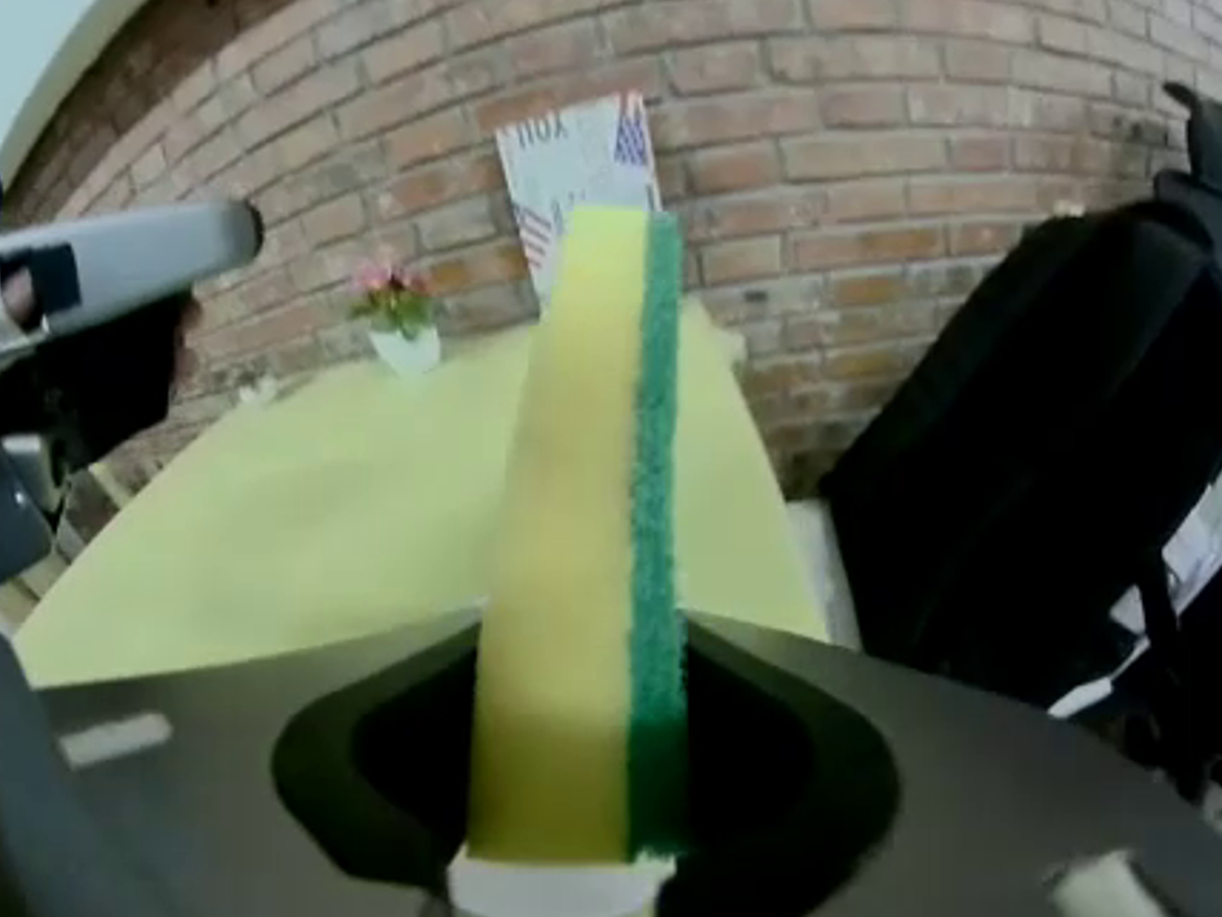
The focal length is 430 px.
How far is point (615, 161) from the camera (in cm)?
42.8
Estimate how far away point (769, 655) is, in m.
0.070
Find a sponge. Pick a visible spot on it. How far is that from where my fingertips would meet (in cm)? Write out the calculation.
Where the fingertips would meet: at (572, 609), depth ~ 10.7 cm
Sponge: at (581, 658), depth ~ 7.5 cm
Ahead = object depth - fingertip depth = 7.5 - 10.7 = -3.2 cm
Right of the fingertips ~ 0.3 cm
Down from the fingertips ~ -0.5 cm
Total distance = sqrt(ahead**2 + right**2 + down**2) = sqrt((-3.2)**2 + 0.3**2 + (-0.5)**2) = 3.3 cm
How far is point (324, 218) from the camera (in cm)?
54.2
